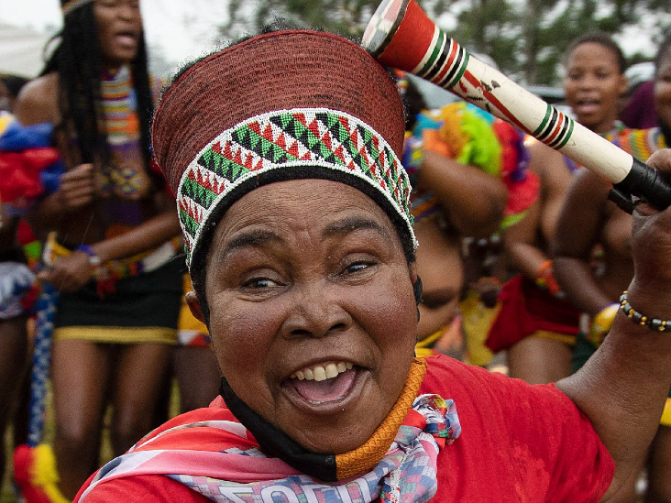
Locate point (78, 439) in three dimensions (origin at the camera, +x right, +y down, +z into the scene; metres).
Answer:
(-1.05, 0.77, 3.54)

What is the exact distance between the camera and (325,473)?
1.44m

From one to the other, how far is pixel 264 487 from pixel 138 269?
8.19ft

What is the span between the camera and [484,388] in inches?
72.1

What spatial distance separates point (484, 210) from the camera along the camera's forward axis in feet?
11.1

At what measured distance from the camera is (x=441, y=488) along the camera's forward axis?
1.61m

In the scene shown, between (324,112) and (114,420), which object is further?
(114,420)

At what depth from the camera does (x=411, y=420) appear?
5.29 feet

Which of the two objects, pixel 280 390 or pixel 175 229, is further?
pixel 175 229

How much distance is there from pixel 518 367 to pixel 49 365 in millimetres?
2134

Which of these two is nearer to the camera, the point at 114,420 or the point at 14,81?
the point at 114,420

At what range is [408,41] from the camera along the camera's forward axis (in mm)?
1464

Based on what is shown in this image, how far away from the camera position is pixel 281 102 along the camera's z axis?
4.82ft

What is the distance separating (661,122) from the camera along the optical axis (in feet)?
12.3

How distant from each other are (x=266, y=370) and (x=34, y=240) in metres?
3.04

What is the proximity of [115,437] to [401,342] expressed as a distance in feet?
8.33

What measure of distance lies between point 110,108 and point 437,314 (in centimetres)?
164

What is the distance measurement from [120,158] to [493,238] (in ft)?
6.47

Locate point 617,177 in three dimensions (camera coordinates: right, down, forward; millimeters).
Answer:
(532, -140, 1623)

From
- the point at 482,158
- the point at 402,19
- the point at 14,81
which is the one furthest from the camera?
the point at 14,81

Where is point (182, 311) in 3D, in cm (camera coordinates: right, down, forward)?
(-67, 26, 381)

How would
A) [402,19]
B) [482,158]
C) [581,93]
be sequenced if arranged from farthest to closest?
1. [581,93]
2. [482,158]
3. [402,19]

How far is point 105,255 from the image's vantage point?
364 cm
